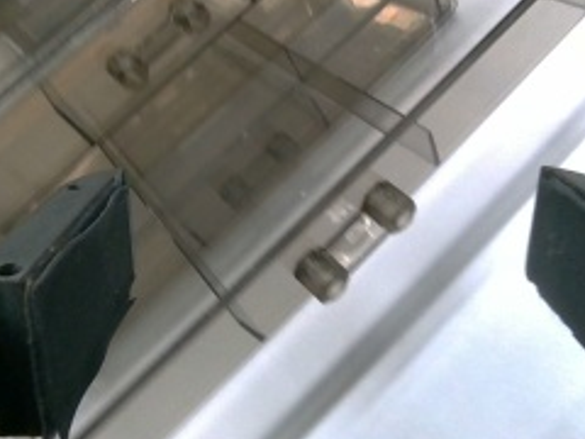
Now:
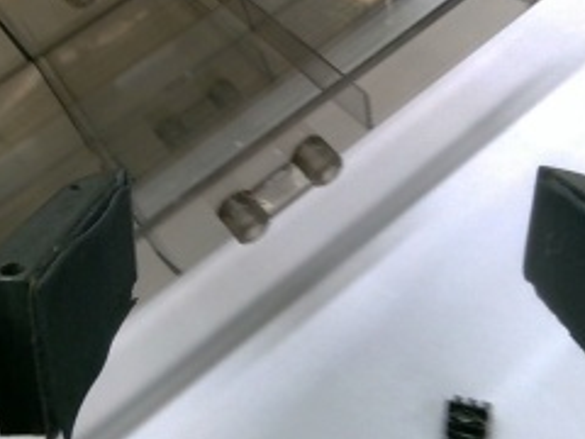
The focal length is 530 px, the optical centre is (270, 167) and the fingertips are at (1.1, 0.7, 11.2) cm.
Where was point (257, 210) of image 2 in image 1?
[334, 267]
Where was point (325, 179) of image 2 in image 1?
[400, 225]
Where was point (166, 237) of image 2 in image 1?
[246, 304]
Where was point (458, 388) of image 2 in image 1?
[582, 434]
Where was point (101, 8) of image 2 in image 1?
[154, 84]
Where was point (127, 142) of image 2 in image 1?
[194, 208]
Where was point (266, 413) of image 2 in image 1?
out of view
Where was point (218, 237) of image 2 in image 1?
[297, 298]
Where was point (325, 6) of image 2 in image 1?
[370, 43]
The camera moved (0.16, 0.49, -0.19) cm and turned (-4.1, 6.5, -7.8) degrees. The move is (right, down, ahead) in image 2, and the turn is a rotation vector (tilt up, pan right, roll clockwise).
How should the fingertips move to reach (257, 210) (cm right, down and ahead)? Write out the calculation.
Same point in image 1: (334, 267)
Lens distortion: small
Without the rotation = (334, 267) rotated by (4.1, -6.5, 7.8) degrees = (262, 231)
Shift in y = 231 - 210 = 21 px
Pixels from centre = 231 - 167 = 64 px
Depth = (focal length * move down - pixels from centre * move ahead) / shift = (530 * 0.49 - 64 * (-0.19)) / 21 = (259.7 - (-12.16)) / 21 = 271.86 / 21 = 12.9 cm
Right of the camera = (x - centre x) * depth / focal length = (257 - 270) * 12.9 / 530 = -0.3 cm
Down from the camera = (y - centre y) * depth / focal length = (210 - 167) * 12.9 / 530 = 1.0 cm
From the fingertips = (right, down, depth) - fingertips = (-0.3, 1.0, 12.9) - (1.1, 0.7, 11.2) = (-1.4, 0.3, 1.7) cm
Would closing now pinch that exact spot? no
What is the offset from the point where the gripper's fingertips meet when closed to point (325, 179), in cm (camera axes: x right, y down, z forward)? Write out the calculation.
Same point in image 1: (400, 225)
Lens distortion: small
Without the rotation = (400, 225) rotated by (4.1, -6.5, 7.8) degrees = (331, 199)
Shift in y = 199 - 179 = 20 px
Pixels from centre = 199 - 167 = 32 px
Depth = (focal length * move down - pixels from centre * move ahead) / shift = (530 * 0.49 - 32 * (-0.19)) / 20 = (259.7 - (-6.08)) / 20 = 265.78 / 20 = 13.3 cm
Right of the camera = (x - centre x) * depth / focal length = (325 - 270) * 13.3 / 530 = 1.4 cm
Down from the camera = (y - centre y) * depth / focal length = (179 - 167) * 13.3 / 530 = 0.3 cm
From the fingertips = (right, down, depth) - fingertips = (1.4, 0.3, 13.3) - (1.1, 0.7, 11.2) = (0.3, -0.4, 2.1) cm
Would closing now pinch that exact spot? no
